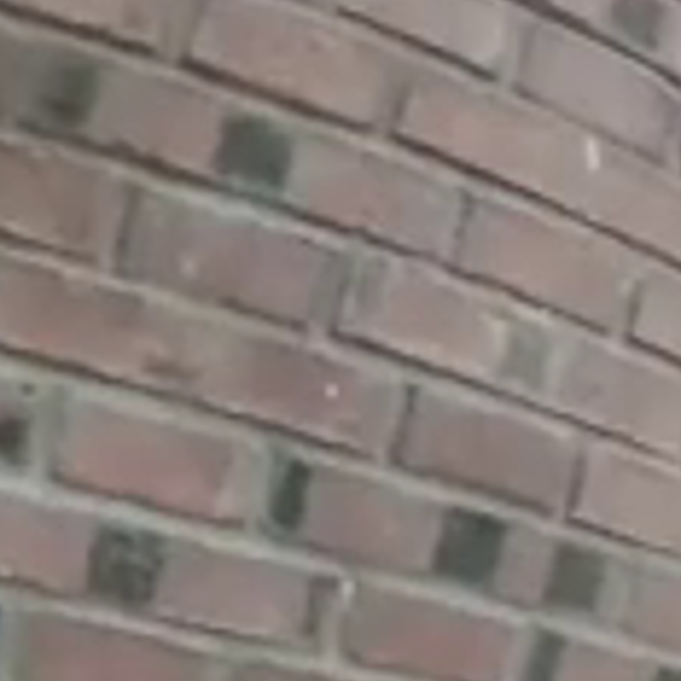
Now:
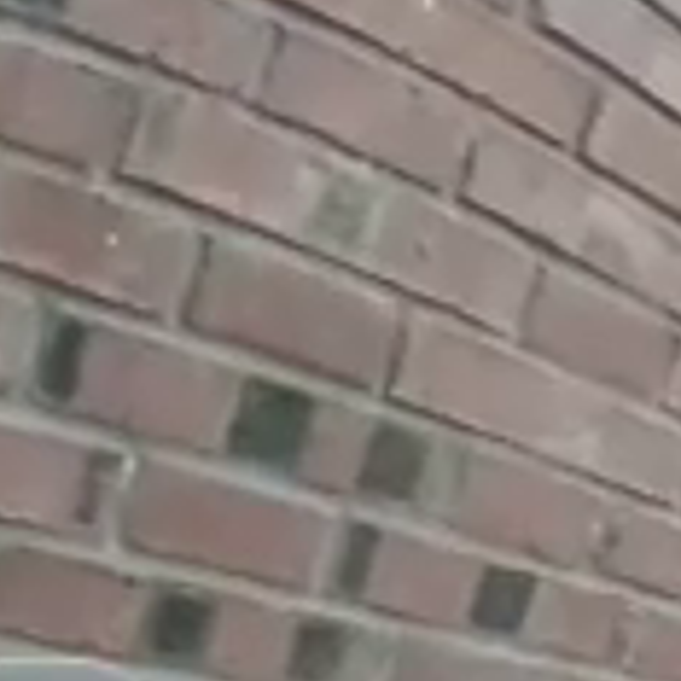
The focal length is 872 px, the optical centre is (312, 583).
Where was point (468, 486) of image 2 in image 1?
[641, 596]
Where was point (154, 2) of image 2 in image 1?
[359, 178]
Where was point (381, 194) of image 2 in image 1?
[560, 339]
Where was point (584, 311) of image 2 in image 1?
out of view
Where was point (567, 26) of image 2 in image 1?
out of view
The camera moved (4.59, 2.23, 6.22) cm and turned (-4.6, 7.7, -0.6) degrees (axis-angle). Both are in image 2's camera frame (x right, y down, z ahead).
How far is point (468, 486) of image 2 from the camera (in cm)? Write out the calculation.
Match in image 1: (641, 596)
Lens distortion: too large to triangulate
Estimated depth ≈ 50.9 cm
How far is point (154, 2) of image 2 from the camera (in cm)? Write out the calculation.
Match in image 1: (359, 178)
Lens distortion: too large to triangulate
Estimated depth ≈ 37.7 cm
